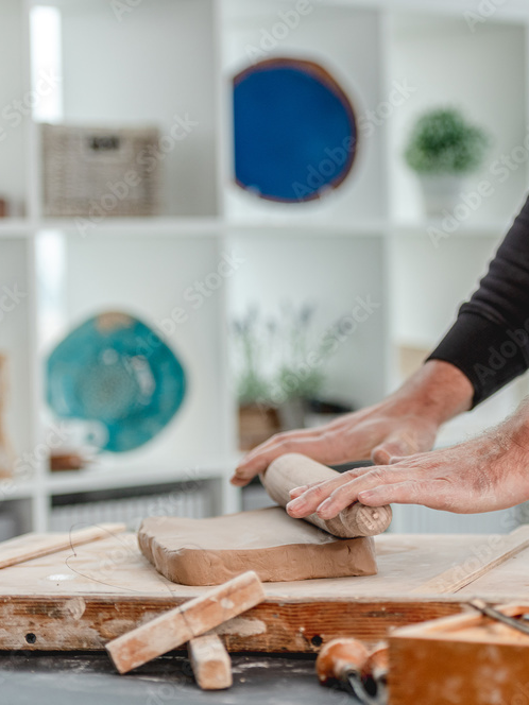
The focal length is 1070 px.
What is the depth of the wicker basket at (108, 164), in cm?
245.7
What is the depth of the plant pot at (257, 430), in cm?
280.3
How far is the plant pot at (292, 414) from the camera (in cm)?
282.4
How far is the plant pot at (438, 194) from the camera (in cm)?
302.5
